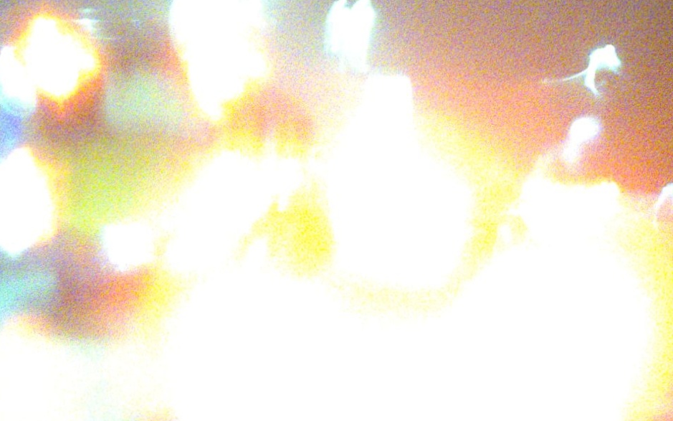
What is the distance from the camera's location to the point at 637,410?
9456mm

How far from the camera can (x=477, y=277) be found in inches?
359

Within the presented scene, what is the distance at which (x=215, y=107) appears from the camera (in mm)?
27565

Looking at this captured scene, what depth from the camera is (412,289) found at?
359 inches

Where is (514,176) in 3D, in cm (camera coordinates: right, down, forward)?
(67, -12, 921)

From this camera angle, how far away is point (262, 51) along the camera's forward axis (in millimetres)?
27594

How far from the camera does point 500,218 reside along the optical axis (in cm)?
939

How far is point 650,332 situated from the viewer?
907cm

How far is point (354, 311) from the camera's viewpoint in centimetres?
903

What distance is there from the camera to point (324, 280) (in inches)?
358
